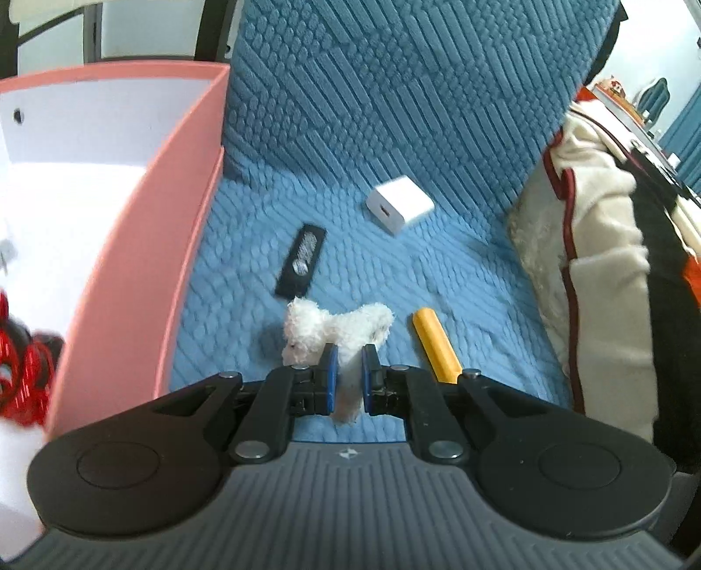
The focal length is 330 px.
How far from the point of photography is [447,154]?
336 mm

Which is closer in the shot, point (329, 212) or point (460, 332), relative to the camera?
point (460, 332)

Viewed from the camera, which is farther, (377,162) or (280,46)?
(377,162)

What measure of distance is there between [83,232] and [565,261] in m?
0.476

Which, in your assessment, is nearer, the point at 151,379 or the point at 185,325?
the point at 151,379

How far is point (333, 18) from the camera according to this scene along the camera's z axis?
216 millimetres

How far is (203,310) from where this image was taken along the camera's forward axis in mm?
214

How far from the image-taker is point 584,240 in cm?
28.5

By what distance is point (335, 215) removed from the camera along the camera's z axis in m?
0.321

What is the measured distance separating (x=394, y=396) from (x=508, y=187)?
0.342 meters

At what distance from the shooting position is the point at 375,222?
1.098ft

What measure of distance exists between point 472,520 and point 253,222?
0.276m

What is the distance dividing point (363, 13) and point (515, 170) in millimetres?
243

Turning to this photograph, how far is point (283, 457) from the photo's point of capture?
0.058 metres

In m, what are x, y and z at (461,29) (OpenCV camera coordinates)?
(0.101, -0.228, 0.231)

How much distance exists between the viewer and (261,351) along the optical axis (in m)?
0.210

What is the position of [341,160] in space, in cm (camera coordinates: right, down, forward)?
(-1.1, -11.7, 32.4)
